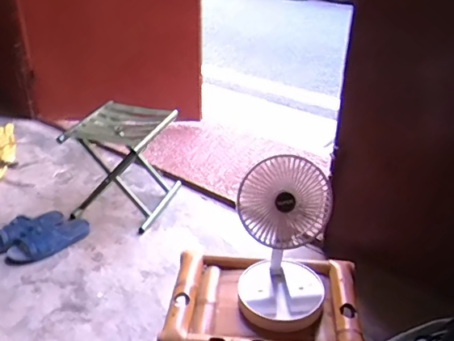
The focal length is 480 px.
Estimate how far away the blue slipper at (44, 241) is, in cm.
142.9
